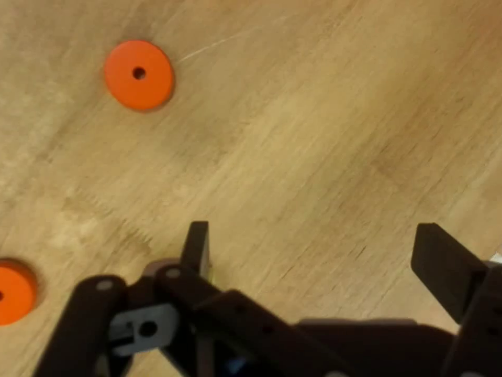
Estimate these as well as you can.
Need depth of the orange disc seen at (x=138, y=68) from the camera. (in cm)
21.1
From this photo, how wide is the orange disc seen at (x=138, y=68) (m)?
0.036
